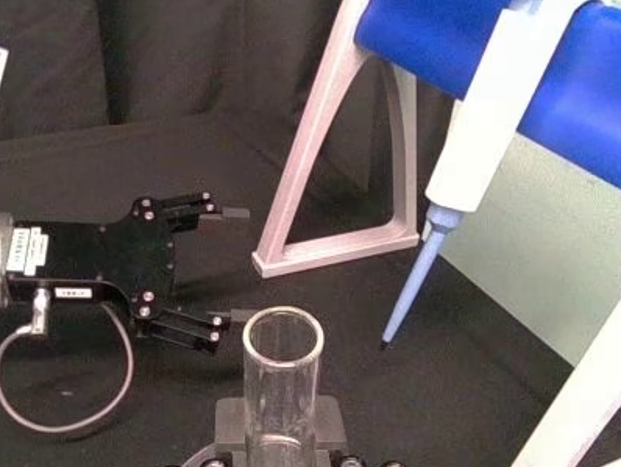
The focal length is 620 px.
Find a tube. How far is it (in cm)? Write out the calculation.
Position in the image: (284, 338)
Edge pixels: (245, 424), (312, 424)
Size in pixels = 312 − 245 = 67 px
Real size ≈ 1.5 cm
Depth = focal length × real size / size in pixels = 620 × 1.5 / 67 = 13.9 cm
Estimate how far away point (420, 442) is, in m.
0.41
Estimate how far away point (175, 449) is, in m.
0.39
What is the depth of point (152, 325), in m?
0.35
